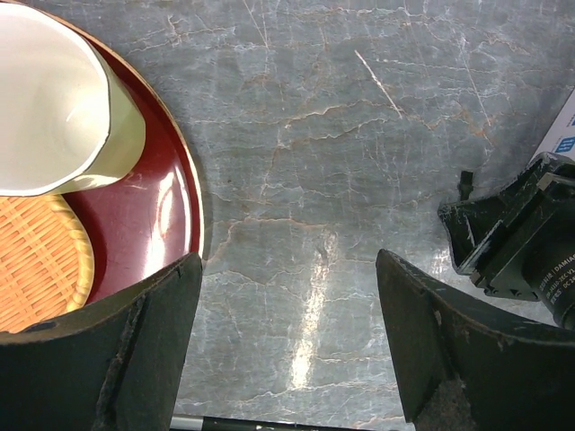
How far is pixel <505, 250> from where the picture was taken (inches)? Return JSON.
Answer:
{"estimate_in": 8.7}
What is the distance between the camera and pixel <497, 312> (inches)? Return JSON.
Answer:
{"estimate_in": 3.4}
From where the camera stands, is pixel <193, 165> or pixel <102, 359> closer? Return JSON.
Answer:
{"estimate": "pixel <102, 359>"}
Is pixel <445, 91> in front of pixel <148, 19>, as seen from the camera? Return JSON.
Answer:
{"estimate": false}
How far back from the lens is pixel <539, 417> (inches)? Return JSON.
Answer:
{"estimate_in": 2.2}
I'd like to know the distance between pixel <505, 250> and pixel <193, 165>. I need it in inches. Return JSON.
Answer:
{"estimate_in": 8.6}
